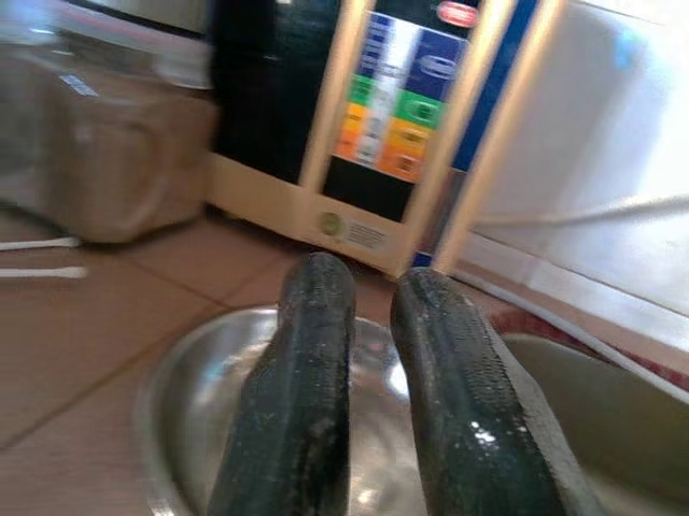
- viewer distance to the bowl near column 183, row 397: 18.6 centimetres.
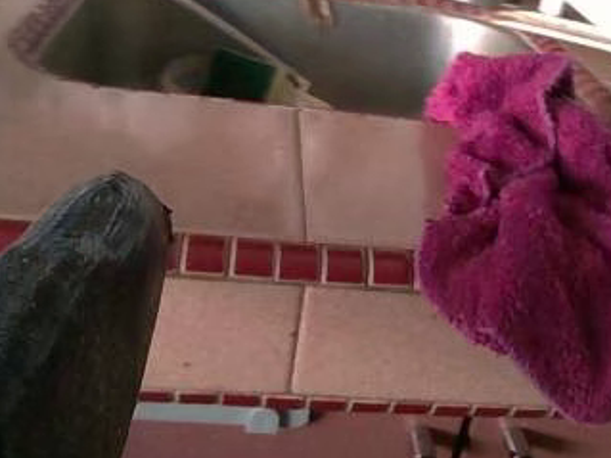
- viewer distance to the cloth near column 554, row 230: 32.7 centimetres.
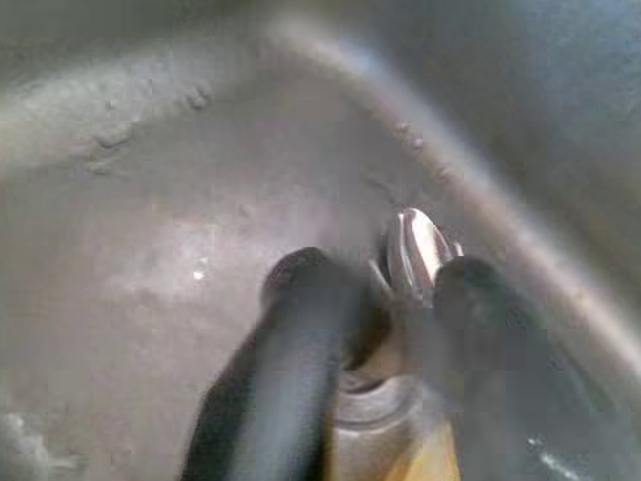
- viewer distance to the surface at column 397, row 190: 31.9 centimetres.
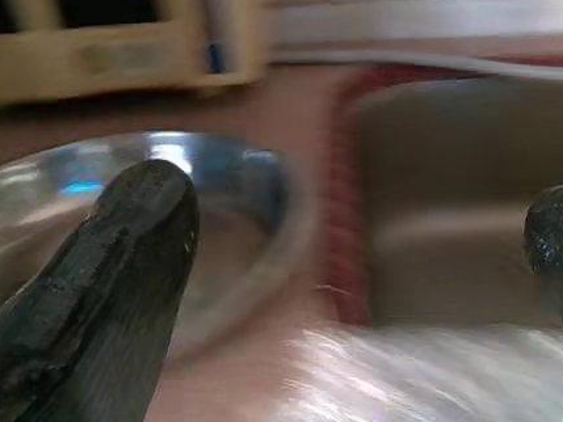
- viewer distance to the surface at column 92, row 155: 26.2 centimetres.
